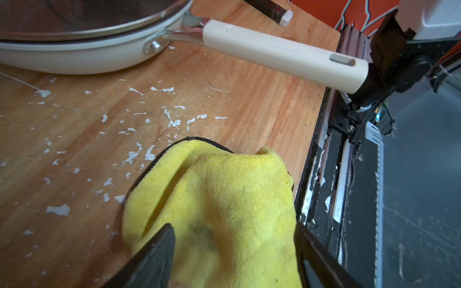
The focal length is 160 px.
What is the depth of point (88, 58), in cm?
17.1
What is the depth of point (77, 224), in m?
0.16
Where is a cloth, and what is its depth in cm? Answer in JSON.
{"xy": [221, 194], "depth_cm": 15.0}
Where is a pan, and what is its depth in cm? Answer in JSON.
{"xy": [68, 36], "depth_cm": 14.9}
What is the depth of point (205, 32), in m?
0.18
